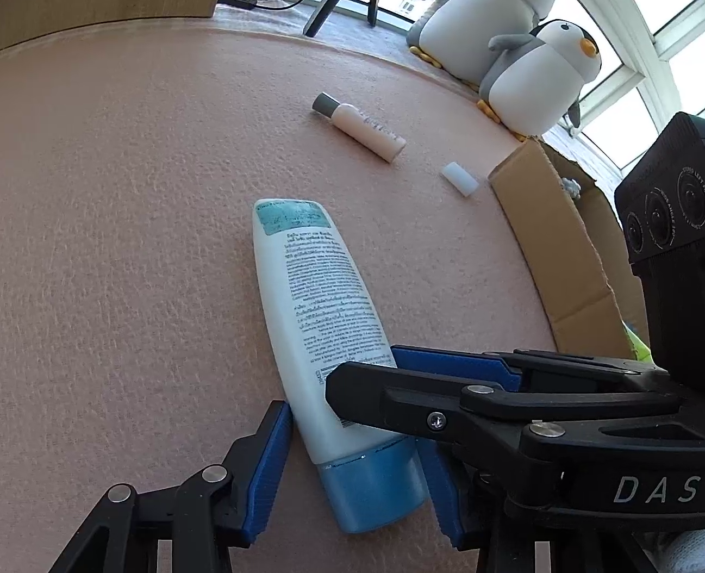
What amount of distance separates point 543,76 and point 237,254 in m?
0.439

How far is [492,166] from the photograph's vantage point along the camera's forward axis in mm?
314

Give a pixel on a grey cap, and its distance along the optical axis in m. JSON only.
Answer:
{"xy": [326, 105], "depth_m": 0.213}

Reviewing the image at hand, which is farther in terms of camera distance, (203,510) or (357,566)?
(357,566)

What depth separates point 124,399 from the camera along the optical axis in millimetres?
99

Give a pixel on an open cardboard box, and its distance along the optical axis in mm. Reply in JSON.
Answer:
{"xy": [560, 255], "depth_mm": 222}

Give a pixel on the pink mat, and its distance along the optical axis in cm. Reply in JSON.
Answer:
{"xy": [81, 277], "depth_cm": 11.0}

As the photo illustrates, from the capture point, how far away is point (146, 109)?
0.536 ft

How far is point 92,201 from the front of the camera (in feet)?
0.410

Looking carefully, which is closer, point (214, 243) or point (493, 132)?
point (214, 243)

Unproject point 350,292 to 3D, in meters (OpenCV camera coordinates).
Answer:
(-0.001, 0.002, 0.133)

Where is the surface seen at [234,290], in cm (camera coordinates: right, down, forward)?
(-5.1, 0.1, 13.9)

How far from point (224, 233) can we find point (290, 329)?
0.064 metres

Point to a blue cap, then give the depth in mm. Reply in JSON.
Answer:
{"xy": [374, 487], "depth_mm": 100}

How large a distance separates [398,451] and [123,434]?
102 millimetres

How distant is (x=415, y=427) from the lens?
3.26 inches

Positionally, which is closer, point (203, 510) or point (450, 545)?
point (203, 510)

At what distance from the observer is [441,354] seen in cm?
13.2

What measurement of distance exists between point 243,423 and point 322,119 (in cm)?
20.6

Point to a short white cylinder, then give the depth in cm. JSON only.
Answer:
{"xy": [460, 178], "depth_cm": 24.9}

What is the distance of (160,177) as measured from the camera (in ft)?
0.484

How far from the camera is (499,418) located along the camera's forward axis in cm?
6.7
